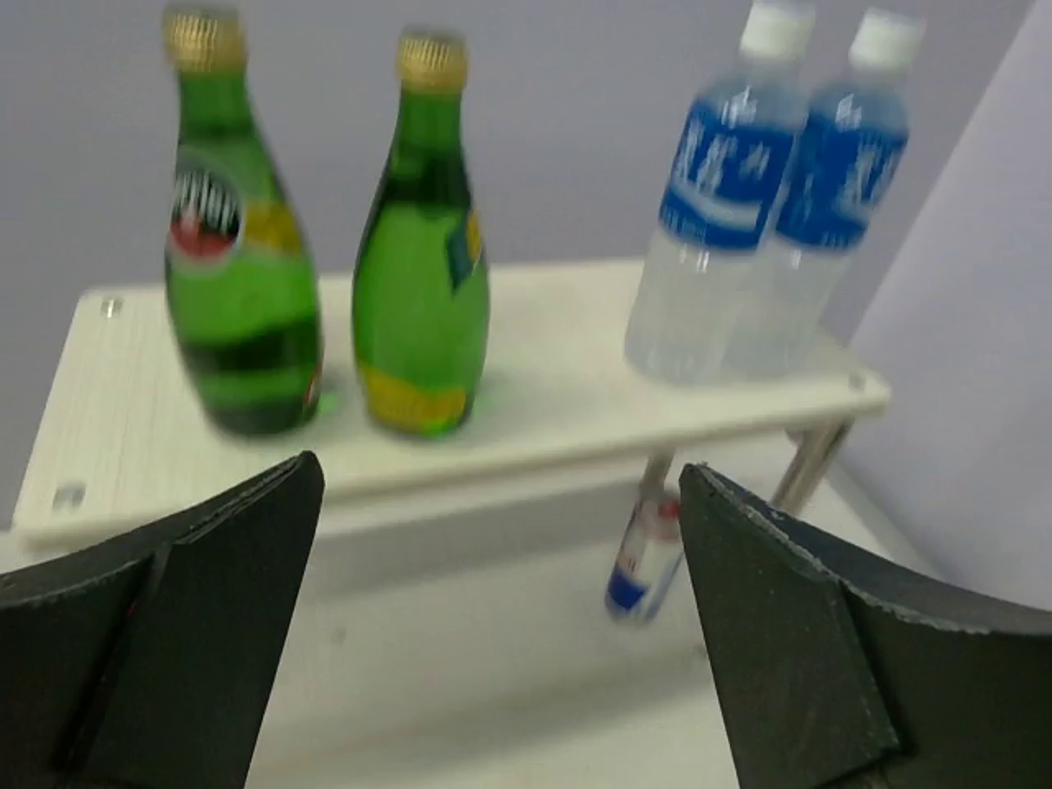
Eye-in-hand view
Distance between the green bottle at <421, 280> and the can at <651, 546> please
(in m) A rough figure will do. Around 0.33m.
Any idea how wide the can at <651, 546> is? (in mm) Around 50mm.
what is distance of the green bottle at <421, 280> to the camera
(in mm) Around 284mm.
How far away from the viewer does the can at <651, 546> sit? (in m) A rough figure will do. Around 0.52m.
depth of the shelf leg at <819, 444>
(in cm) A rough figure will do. Around 47cm.
